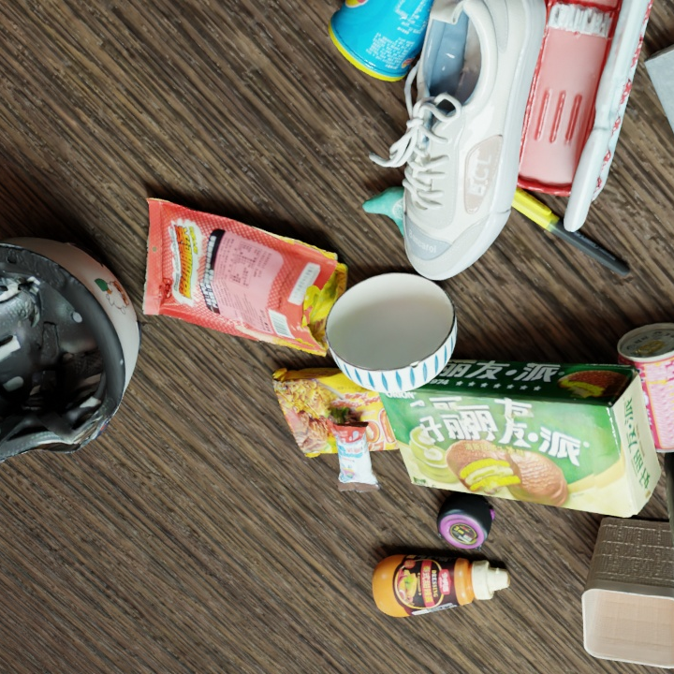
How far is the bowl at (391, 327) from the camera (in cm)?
77.4
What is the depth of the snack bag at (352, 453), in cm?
85.5
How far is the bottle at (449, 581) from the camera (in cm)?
94.3
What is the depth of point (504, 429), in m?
0.740
